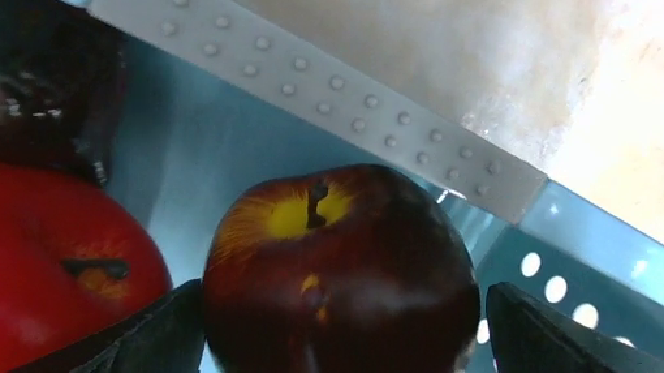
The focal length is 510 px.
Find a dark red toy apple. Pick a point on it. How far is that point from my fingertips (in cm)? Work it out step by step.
Where the fingertips would meet: pixel (349, 296), depth ≈ 14.9 cm
Dark red toy apple: pixel (341, 298), depth ≈ 10.7 cm
Ahead = object depth - fingertip depth = 10.7 - 14.9 = -4.2 cm
Right of the fingertips ≈ -0.2 cm
Down from the fingertips ≈ -0.5 cm
Total distance = sqrt(ahead^2 + right^2 + down^2) = sqrt((-4.2)^2 + (-0.2)^2 + (-0.5)^2) = 4.2 cm
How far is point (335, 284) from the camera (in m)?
0.108
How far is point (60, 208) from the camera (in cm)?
12.1
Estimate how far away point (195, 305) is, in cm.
13.7
